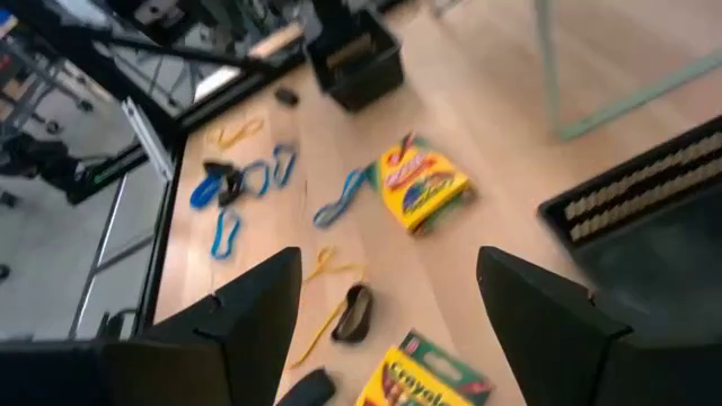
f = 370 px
The black basket at (x=635, y=221) left of the gripper? Write 1 for yes and 0 for no.
0

The yellow-green crayon box at (x=417, y=179) left of the gripper? Write 1 for yes and 0 for no.
0

fingertips to the black basket at (x=635, y=221), forward component along the tool axis only?
Around 5.6 inches forward.

Give me the range from the camera to the yellow-green crayon box at (x=417, y=179).
Maybe 14.1 inches.

